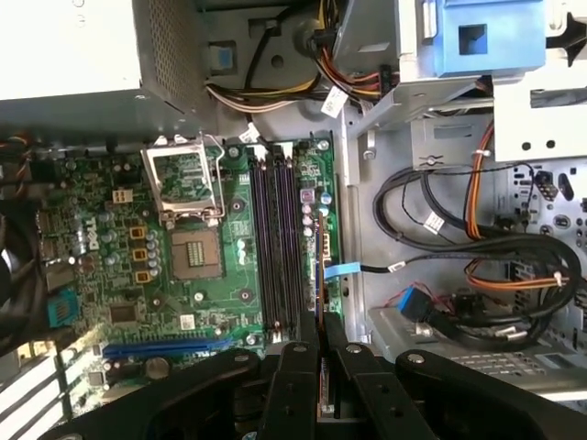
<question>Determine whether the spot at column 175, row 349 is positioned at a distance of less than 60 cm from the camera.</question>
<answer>yep</answer>
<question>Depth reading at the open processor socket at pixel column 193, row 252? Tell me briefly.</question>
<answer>The depth is 29.9 cm.</answer>
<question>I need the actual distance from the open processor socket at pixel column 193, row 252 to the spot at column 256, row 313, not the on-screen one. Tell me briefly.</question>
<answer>My estimate is 7.3 cm.</answer>
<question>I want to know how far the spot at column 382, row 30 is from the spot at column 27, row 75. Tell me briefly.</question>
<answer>I get 17.5 cm.</answer>
